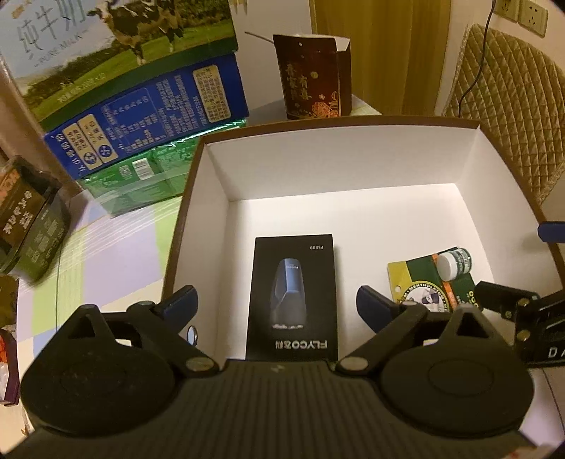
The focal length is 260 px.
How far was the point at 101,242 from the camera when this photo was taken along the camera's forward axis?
0.36 meters

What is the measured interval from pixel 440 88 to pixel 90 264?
1.07m

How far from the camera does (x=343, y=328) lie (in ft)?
0.82

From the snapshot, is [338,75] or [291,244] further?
[338,75]

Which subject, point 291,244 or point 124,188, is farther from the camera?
point 124,188

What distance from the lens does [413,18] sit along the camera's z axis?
1.490 feet

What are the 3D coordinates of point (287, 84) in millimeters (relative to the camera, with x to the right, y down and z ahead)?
(17, -233, 393)

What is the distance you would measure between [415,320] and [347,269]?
8.29 inches

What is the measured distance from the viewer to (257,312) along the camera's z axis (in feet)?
0.75

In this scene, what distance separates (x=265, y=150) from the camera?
11.43 inches

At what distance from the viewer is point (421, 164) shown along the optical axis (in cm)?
30.3

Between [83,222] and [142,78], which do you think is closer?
[142,78]

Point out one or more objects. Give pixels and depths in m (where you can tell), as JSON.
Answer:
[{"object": "black shaver box", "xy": [293, 297], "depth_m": 0.231}, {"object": "dark paper bag", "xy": [311, 88], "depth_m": 0.377}, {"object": "small jar", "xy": [453, 264], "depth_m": 0.234}, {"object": "dark tin", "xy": [28, 219]}]

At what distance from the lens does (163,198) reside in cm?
38.5

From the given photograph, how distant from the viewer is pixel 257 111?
1.648 feet

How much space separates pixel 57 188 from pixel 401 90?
0.88 metres

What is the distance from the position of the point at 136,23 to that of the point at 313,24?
372mm

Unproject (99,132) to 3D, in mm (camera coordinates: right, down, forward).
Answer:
(-229, -118, 266)
